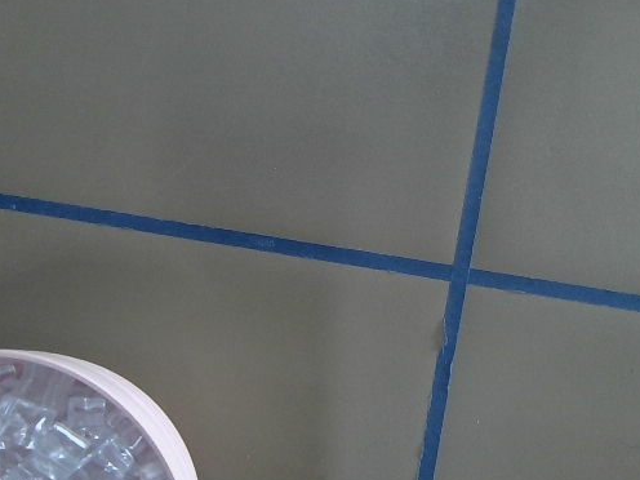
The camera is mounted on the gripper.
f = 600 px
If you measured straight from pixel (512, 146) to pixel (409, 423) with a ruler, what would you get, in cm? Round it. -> Approx. 18 cm
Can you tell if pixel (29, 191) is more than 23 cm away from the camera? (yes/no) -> Yes
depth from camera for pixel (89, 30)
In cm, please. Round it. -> Approx. 39 cm
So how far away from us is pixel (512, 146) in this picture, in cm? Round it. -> Approx. 36 cm
